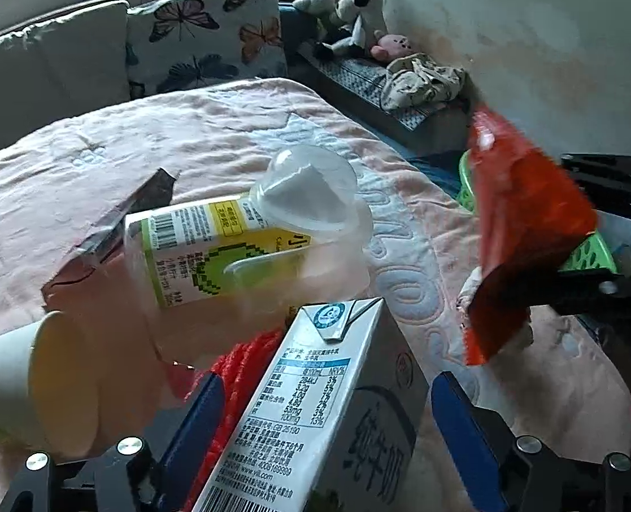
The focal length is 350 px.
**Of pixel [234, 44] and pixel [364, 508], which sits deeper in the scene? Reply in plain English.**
Pixel [234, 44], I'd say.

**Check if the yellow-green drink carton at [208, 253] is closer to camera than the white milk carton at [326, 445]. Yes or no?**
no

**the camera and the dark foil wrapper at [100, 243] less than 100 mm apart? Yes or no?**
no

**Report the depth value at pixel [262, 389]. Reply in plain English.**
The depth is 118 mm.

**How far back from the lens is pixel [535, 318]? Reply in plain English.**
254 mm or so.

